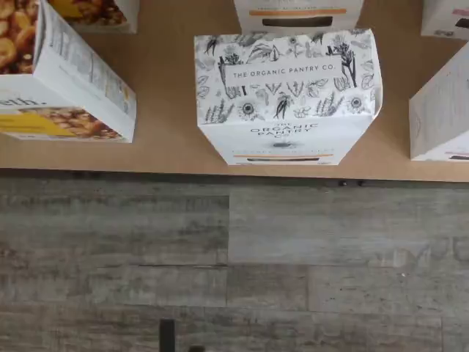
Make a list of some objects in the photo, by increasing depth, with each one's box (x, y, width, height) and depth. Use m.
1. white box: [195, 30, 188, 135], 0.296 m
2. white box: [0, 0, 136, 142], 0.322 m
3. white box: [410, 45, 59, 116], 0.378 m

